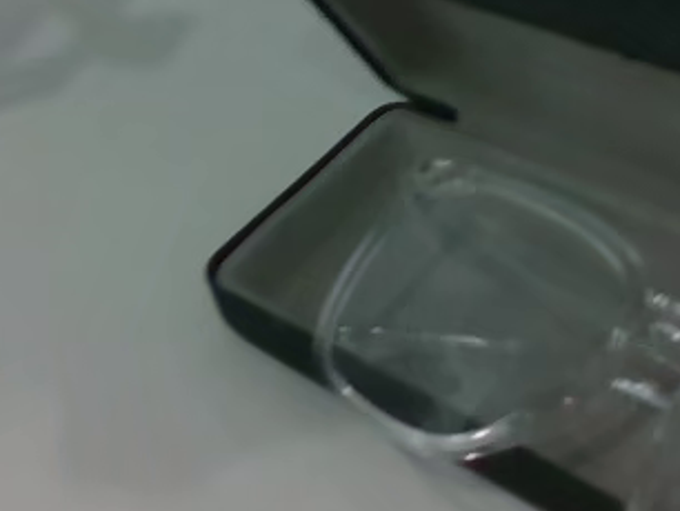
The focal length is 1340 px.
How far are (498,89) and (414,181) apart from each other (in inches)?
1.50

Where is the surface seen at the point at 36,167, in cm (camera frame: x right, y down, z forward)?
(-7.7, -2.2, 34.0)

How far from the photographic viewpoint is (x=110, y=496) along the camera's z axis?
10.29 inches

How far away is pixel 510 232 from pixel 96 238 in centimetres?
9.9

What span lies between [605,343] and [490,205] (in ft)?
0.14

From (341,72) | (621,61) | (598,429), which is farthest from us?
(341,72)

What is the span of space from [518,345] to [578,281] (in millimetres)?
19

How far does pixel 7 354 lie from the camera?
0.29m

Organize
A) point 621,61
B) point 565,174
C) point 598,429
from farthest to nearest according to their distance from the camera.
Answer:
point 565,174 → point 598,429 → point 621,61

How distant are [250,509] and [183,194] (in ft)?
0.31

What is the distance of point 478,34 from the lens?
0.774ft

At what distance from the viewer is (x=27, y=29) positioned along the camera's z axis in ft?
1.27

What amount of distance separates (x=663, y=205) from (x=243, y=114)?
11.8 centimetres

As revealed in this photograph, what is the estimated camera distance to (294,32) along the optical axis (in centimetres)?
36.2

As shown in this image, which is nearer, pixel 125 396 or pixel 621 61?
pixel 621 61

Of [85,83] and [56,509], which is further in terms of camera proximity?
[85,83]

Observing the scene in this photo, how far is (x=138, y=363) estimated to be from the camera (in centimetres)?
28.5

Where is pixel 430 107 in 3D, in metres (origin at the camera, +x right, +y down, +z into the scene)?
(0.020, -0.033, 0.298)

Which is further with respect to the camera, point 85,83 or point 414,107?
point 85,83

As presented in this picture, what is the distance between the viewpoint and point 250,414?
0.885 ft

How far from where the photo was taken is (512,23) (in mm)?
220

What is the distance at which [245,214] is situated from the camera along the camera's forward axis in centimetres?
31.3

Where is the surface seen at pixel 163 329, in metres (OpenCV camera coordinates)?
(-0.038, 0.016, 0.291)
